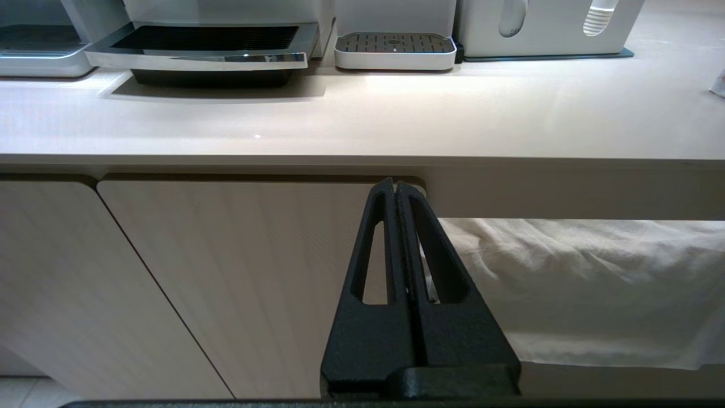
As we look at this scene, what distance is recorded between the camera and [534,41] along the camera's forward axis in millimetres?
595

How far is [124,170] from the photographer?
1.458 ft

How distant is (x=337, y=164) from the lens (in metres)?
0.417

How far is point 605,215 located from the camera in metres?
0.466

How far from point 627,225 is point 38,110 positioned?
1026 mm

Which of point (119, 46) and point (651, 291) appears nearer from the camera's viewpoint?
point (119, 46)

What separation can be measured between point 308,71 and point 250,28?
0.107 m

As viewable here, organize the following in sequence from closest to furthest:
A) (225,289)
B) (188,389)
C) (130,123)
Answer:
1. (130,123)
2. (225,289)
3. (188,389)

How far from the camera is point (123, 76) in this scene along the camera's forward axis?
0.567 m

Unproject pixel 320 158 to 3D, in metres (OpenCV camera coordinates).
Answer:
(-0.048, -0.056, 0.411)

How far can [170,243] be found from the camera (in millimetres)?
513

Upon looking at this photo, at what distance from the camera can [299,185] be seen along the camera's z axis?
1.420 feet

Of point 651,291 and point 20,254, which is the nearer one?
point 20,254

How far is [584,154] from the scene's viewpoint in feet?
1.346

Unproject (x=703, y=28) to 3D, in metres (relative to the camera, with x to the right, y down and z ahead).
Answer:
(0.674, -0.357, 0.727)

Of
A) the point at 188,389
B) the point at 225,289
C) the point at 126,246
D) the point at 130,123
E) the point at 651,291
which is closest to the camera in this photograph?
the point at 130,123

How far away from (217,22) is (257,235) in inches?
13.29

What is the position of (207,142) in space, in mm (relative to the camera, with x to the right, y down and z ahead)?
(-183, -77, 431)

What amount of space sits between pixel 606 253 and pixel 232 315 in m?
0.724

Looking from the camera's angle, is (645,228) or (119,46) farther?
(645,228)

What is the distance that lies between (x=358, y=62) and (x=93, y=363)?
0.876 metres

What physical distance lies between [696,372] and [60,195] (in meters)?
1.213

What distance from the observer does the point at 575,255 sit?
0.725 m
